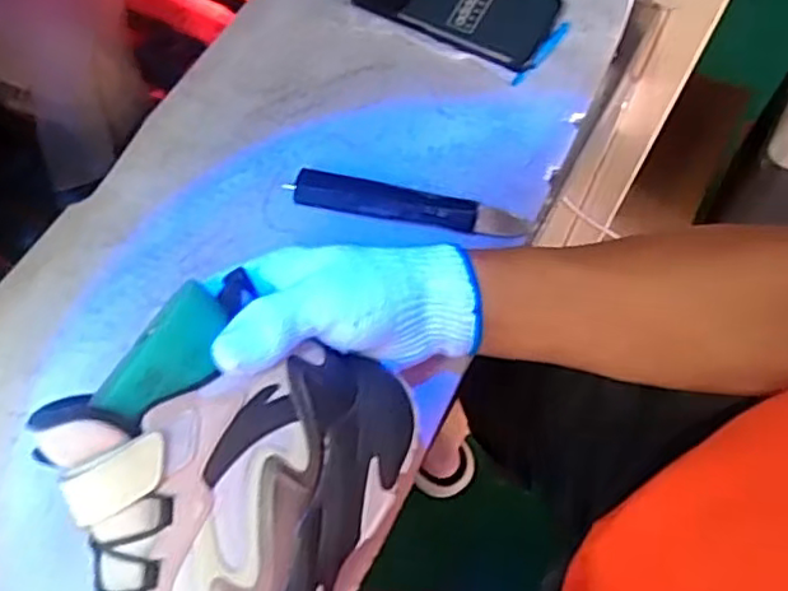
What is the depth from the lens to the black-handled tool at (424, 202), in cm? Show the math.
Edge pixels: (293, 185), (528, 229)
Real size across the line of sight ~ 17.1 cm
Size in the image = sqrt((528 - 293)**2 + (229 - 185)**2) = 239 px
Focal length ~ 740 px
Distance from the camera = focal length * real size / size in the image = 740 * 17.1 / 239 = 52.9 cm
